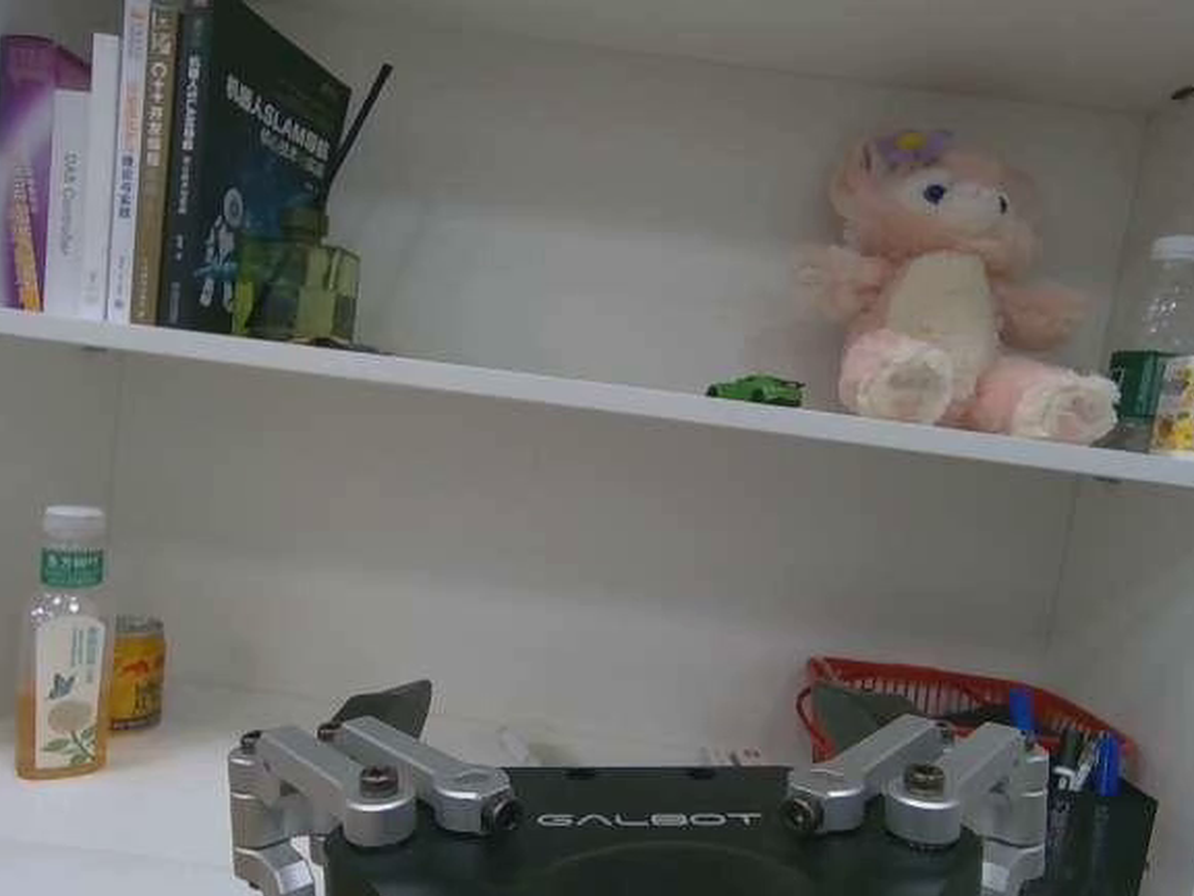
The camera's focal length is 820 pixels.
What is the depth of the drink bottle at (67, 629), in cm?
62.8
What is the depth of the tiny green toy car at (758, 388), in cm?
66.3
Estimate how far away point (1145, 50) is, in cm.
65.5
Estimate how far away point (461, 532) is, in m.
0.82
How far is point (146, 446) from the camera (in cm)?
82.3
